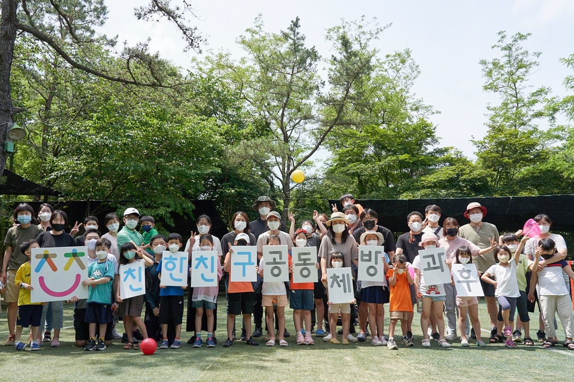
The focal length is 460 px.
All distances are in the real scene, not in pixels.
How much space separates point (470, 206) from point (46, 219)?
582 cm

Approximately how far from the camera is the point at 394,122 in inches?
1113

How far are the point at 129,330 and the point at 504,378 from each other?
13.6 feet

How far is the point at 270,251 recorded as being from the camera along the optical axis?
5.80 m

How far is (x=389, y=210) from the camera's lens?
1446cm

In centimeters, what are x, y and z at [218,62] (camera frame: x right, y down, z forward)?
(-426, -793, 2819)

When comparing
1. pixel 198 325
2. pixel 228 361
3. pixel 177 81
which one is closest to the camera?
pixel 228 361

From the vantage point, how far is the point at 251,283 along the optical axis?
19.0 ft

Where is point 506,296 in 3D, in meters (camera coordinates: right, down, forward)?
(2.78, 1.35, 5.90)

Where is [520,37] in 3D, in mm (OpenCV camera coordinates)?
(13785, -9052, 27941)

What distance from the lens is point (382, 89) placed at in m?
30.8

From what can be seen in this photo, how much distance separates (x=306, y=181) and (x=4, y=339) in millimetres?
15976

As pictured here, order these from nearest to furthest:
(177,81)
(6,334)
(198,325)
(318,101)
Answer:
(198,325), (6,334), (177,81), (318,101)

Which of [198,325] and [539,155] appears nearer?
[198,325]

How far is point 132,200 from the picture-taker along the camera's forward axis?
13909 millimetres

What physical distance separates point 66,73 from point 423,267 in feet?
52.0

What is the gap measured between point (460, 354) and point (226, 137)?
1705 cm

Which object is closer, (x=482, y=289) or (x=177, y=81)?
(x=482, y=289)

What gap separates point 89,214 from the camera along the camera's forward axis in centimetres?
1464

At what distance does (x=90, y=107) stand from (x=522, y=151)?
63.4ft

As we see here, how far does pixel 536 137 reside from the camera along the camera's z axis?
84.2 feet

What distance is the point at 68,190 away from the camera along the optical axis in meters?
14.2

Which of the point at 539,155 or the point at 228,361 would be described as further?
the point at 539,155
